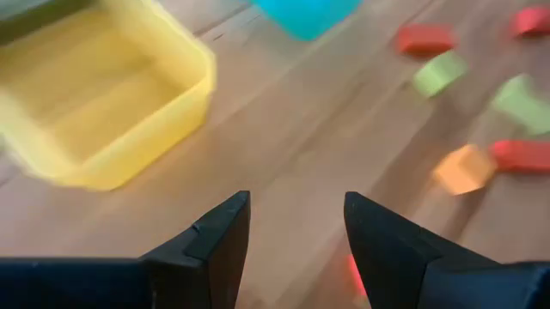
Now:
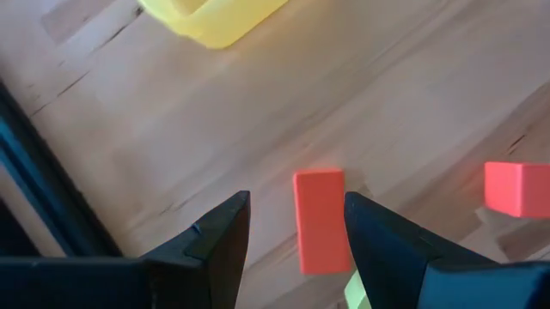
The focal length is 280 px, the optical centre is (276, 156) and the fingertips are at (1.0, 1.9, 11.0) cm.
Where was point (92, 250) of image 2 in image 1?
out of view
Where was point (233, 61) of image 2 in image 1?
[123, 198]
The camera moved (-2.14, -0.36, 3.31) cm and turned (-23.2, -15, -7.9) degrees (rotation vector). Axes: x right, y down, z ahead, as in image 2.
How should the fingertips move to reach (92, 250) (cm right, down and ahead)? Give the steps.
In image 1: out of view, so can't triangulate
Depth by eye ≈ 18.5 cm
Right of the camera ≈ -12.4 cm
Down from the camera ≈ 6.3 cm
Offset = (right, down, depth) - fingertips = (-12.4, 6.3, 18.5) - (1.0, 1.9, 11.0) = (-13.4, 4.4, 7.5) cm
Is that point where the fingertips would close? no
